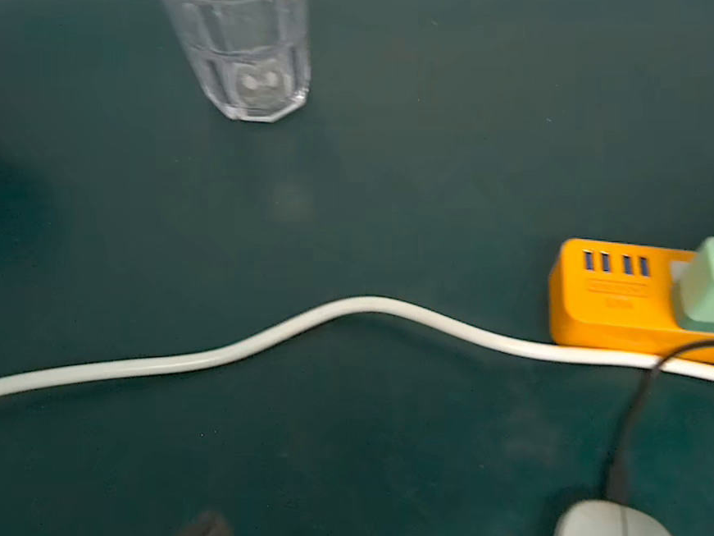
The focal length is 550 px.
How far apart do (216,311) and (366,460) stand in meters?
0.109

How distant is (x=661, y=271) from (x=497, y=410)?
0.367 ft

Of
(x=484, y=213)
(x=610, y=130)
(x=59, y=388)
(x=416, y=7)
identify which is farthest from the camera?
(x=416, y=7)

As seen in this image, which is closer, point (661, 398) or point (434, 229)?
point (661, 398)

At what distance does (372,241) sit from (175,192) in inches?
4.67

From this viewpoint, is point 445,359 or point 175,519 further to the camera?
point 445,359

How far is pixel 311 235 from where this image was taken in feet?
1.092

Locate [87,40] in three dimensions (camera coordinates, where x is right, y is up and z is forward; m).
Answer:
(-0.177, 0.148, 0.427)

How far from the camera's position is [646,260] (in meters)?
0.271

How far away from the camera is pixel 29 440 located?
0.950ft

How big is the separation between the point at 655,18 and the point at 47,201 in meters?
0.458

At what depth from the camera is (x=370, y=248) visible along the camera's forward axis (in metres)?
0.325

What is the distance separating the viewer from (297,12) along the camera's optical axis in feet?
1.084

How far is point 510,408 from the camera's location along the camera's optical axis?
0.270 metres

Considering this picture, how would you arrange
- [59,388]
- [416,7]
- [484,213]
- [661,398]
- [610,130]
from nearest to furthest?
[661,398]
[59,388]
[484,213]
[610,130]
[416,7]

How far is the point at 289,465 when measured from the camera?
0.271 m

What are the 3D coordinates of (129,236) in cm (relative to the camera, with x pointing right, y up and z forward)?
(-11.9, 1.7, 34.3)

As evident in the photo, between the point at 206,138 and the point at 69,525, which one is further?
the point at 206,138

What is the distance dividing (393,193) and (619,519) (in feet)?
0.687

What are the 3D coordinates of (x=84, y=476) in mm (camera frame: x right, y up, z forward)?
(-113, -84, 279)

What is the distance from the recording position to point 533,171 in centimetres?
34.6

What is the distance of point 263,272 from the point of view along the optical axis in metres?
0.324

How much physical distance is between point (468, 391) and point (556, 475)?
0.186 feet
